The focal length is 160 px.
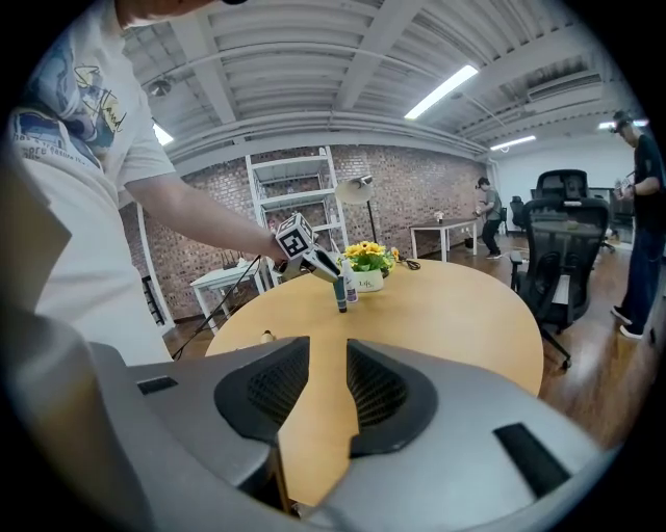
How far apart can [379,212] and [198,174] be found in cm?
315.0

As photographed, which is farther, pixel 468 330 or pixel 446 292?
pixel 446 292

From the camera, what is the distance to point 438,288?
459 mm

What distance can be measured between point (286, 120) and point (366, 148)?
148.2 centimetres

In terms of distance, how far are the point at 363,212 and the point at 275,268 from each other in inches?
97.55

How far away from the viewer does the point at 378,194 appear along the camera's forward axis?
264.2 centimetres

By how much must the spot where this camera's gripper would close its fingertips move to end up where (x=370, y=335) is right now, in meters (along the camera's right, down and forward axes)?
(0.101, 0.122, 0.232)

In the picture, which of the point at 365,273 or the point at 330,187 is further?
the point at 330,187

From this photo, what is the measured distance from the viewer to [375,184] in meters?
2.60

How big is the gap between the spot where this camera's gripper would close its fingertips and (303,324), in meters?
0.36

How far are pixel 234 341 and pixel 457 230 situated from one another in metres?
4.54

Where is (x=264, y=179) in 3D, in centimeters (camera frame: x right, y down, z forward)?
(-95.1, -117.5, 203.5)

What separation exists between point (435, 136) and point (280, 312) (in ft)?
13.28

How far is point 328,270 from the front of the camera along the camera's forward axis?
408mm

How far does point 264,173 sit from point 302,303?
6.314ft

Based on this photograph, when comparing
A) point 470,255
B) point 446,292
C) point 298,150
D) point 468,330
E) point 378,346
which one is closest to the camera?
point 378,346

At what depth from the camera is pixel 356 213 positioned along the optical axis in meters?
2.60

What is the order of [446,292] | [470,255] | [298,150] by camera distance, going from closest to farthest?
[446,292], [298,150], [470,255]

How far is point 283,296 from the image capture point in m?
0.68

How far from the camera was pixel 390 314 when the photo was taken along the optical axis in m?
0.40

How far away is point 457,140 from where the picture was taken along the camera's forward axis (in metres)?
2.50

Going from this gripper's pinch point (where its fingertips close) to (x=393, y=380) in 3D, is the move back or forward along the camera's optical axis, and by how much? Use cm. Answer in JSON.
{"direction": "back", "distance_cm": 4.3}

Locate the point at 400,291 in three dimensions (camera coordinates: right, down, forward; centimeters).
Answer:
(24.1, 10.9, 50.9)

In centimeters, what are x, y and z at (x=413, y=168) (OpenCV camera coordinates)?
(171.3, -188.1, 274.0)

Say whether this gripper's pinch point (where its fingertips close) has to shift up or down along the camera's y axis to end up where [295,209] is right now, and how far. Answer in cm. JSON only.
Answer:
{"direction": "up", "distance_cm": 84.4}

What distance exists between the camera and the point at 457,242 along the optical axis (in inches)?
128.77

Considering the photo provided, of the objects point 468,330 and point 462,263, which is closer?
point 468,330
